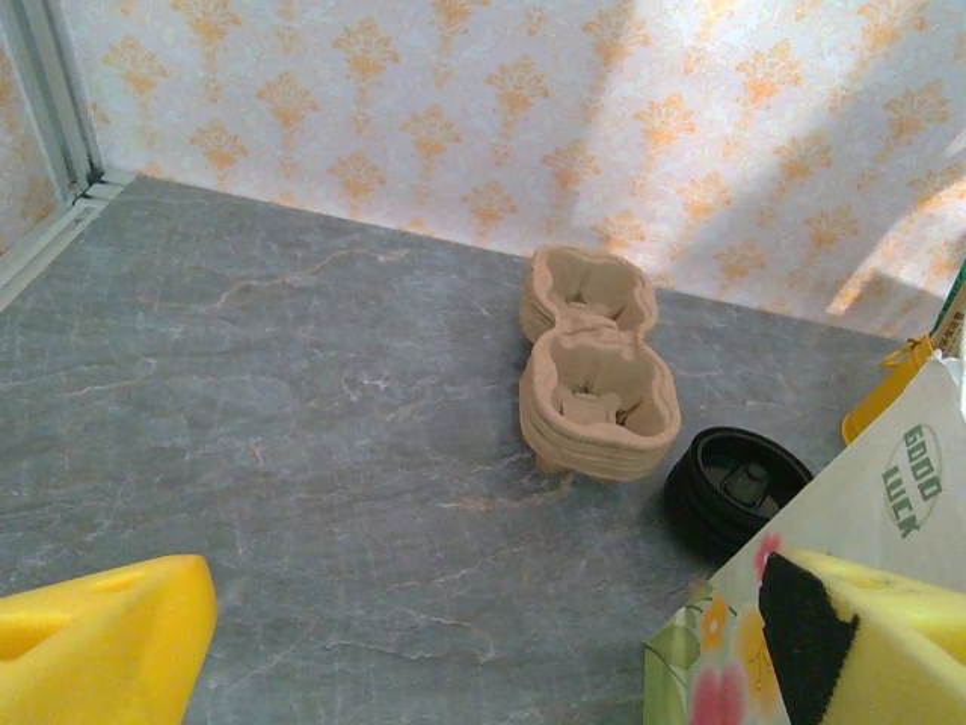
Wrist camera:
Q1. Robot, how far are your fingertips from the stacked brown pulp cup carriers? Answer in a sentence.
A1. From the fingertips, the distance to the stacked brown pulp cup carriers comes to 36.9 cm.

Q2. How far across, left or right, is the white printed paper bag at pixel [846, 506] from the jaws? Answer in a sentence.
A2. The lateral offset of the white printed paper bag from the gripper fingertips is 13.2 cm to the right.

Q3. Give me the fingertip distance to the takeout coffee. Answer in a sentence.
A3. The Euclidean distance from the gripper fingertips to the takeout coffee is 37.2 cm.

Q4. How much approach distance remains between the fingertips and the white printed paper bag? Answer in a sentence.
A4. The approach depth from the fingertips to the white printed paper bag is about 10.3 cm.

